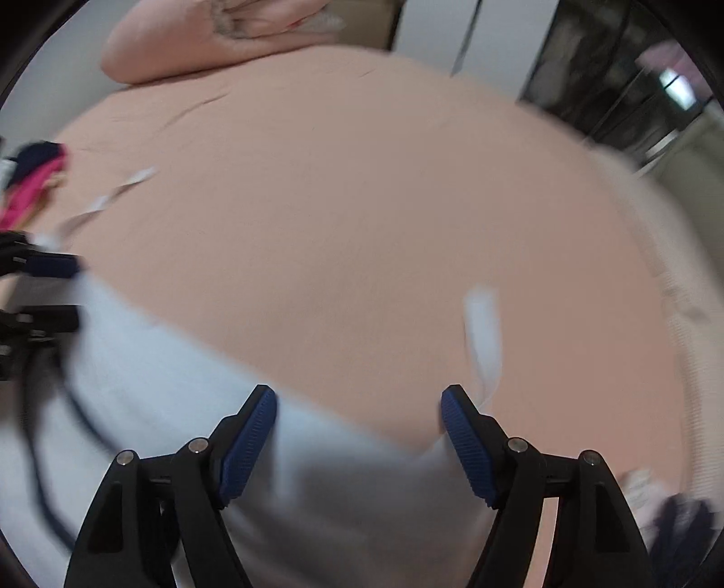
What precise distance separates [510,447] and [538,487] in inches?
0.74

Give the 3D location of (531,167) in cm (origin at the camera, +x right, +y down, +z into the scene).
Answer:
(17.1, -15.1, 21.7)

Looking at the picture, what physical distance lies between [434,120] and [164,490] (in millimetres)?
328

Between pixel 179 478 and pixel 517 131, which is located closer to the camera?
pixel 179 478

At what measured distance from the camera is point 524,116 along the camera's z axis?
1.060ft

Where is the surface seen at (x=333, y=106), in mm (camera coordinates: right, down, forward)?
(-28, -201, 211)

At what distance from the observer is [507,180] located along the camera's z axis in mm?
191

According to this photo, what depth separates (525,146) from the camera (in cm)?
24.1

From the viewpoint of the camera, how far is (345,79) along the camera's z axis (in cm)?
25.5

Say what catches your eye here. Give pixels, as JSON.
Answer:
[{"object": "strap", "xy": [484, 334]}, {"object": "dark garment", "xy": [688, 516]}]

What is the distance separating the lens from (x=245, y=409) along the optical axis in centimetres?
9.6

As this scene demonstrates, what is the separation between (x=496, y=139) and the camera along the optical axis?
232 mm

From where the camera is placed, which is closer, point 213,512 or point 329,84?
point 213,512

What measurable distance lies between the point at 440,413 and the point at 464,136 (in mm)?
248

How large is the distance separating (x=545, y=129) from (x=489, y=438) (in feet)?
1.669

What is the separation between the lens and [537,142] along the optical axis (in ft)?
0.871

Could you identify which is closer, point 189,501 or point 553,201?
point 189,501

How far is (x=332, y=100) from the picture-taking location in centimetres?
21.7
